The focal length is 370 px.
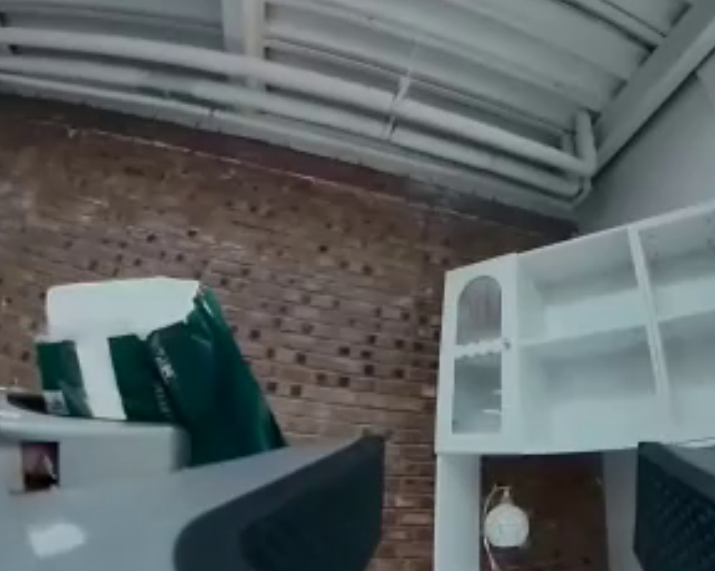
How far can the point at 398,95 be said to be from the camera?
1436mm

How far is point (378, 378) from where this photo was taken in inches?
57.28

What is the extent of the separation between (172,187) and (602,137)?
2045mm

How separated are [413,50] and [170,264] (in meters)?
1.395

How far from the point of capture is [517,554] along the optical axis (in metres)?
1.178

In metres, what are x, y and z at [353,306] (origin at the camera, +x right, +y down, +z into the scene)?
(-0.017, 0.085, 1.565)

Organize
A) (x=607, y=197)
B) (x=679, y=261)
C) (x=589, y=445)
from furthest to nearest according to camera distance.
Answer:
(x=607, y=197), (x=679, y=261), (x=589, y=445)

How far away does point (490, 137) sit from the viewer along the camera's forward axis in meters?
1.432

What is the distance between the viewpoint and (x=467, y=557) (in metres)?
1.060

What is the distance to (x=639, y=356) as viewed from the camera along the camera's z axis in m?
0.929

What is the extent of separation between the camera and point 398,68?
1676 millimetres

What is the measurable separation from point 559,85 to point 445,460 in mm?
1708

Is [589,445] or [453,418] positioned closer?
[589,445]

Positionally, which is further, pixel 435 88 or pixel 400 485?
pixel 435 88

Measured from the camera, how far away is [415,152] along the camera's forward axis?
169.2 cm

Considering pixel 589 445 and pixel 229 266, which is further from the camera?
pixel 229 266

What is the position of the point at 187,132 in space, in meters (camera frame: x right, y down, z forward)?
(-0.871, -0.717, 1.848)

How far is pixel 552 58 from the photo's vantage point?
54.26 inches

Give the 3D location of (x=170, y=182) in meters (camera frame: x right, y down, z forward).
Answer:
(-0.863, -0.440, 1.726)

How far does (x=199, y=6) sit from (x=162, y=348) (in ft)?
6.864

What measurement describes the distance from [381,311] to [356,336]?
14.5cm

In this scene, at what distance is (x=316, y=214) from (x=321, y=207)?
0.046 metres

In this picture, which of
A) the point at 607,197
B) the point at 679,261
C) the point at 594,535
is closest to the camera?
the point at 679,261
